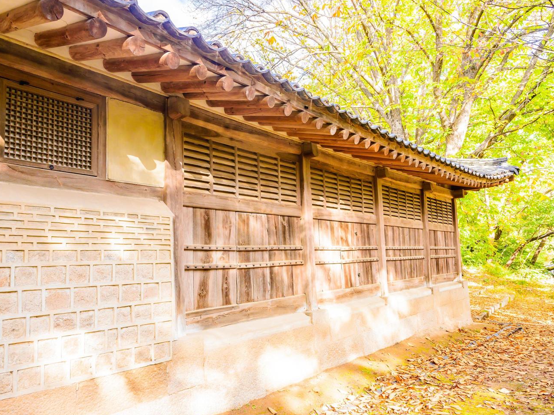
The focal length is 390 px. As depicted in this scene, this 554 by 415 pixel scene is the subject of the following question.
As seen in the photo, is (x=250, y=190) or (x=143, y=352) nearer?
(x=143, y=352)

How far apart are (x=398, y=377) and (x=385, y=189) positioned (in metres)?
3.57

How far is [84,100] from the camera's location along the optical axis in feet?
11.3

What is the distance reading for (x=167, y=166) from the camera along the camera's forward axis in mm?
3986

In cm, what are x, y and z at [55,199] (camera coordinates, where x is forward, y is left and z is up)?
(302, 172, 6)

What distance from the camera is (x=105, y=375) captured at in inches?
123

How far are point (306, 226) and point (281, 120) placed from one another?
1.76 meters

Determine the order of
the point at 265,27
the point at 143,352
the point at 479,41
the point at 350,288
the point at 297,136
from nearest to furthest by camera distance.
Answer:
the point at 143,352, the point at 297,136, the point at 350,288, the point at 479,41, the point at 265,27

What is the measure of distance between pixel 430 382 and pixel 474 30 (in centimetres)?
949

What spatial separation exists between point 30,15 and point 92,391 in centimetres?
271

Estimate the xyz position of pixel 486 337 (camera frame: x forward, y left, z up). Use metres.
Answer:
(9.12, -4.81, -3.00)

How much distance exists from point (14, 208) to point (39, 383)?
1.26m

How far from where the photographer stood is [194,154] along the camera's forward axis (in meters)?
4.34

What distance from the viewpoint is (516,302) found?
15.4 m

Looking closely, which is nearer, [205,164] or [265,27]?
[205,164]

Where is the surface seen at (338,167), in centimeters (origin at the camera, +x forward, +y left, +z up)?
(662, -103, 68)

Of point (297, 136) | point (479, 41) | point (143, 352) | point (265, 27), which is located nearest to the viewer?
point (143, 352)

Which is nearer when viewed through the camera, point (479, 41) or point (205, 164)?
point (205, 164)

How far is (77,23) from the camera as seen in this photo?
2598mm

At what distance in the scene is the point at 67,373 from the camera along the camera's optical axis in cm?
289

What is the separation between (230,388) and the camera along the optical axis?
4.24 meters

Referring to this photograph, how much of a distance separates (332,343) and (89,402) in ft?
12.1

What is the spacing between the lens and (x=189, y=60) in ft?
9.87
